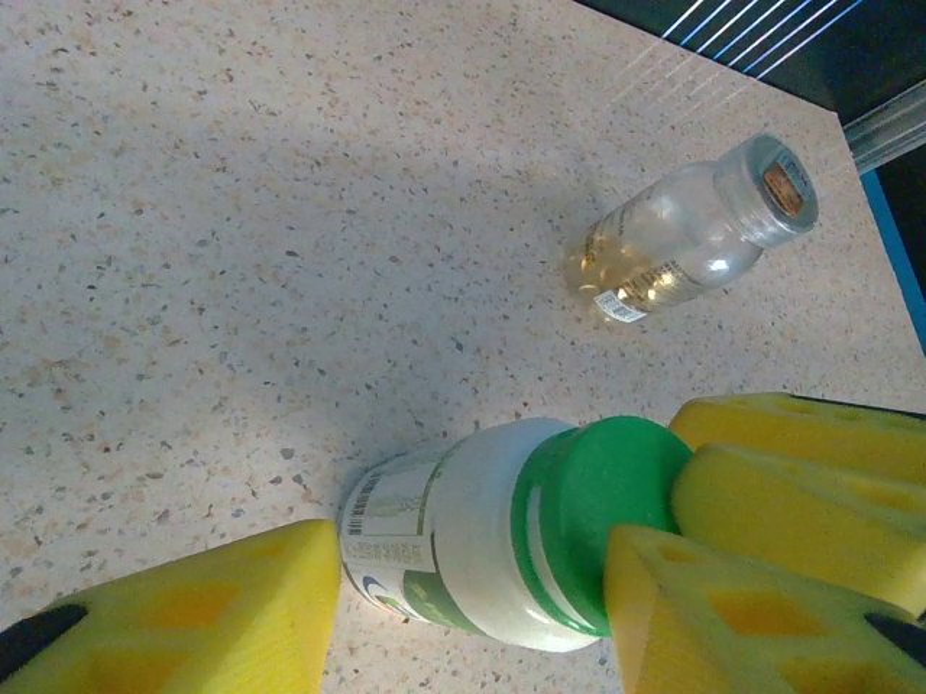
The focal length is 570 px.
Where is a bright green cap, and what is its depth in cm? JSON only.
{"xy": [602, 500], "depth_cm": 10.1}
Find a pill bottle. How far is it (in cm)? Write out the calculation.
Location: (447, 544)
Edge pixels: (513, 422), (513, 644)
Size in the image = 644 − 422 = 222 px
Physical size ≈ 4.6 cm
Depth = focal length × physical size / size in the image = 570 × 4.6 / 222 = 11.8 cm
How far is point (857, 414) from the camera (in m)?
0.135
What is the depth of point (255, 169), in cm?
20.2
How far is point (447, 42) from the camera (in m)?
0.271
